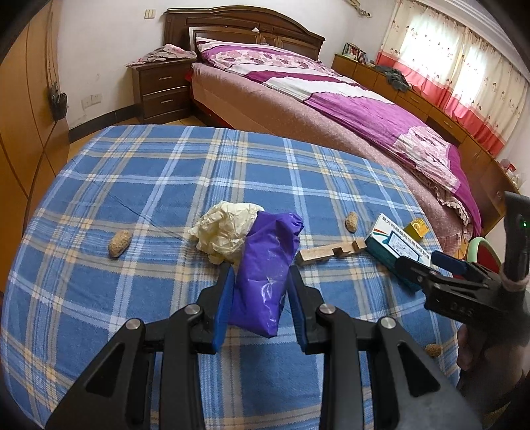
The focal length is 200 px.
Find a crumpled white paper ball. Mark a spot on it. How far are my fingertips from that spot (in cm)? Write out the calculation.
Where the fingertips would meet: at (262, 271), depth ≈ 13.1 cm
Crumpled white paper ball: at (223, 229), depth ≈ 13.4 cm
Ahead = object depth - fingertip depth = 13.4 - 13.1 = 0.3 cm
Right of the fingertips ≈ -2.6 cm
Down from the fingertips ≈ -2.8 cm
Total distance = √(ahead² + right² + down²) = √(0.3² + (-2.6)² + (-2.8)²) = 3.8 cm
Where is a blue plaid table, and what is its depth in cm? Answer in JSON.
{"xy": [132, 185], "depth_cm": 18.7}
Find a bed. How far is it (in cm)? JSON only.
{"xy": [331, 109], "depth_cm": 72.7}
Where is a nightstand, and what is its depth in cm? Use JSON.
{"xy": [162, 88], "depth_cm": 111.1}
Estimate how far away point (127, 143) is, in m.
0.232
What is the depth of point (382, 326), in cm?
6.1
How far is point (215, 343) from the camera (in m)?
0.065
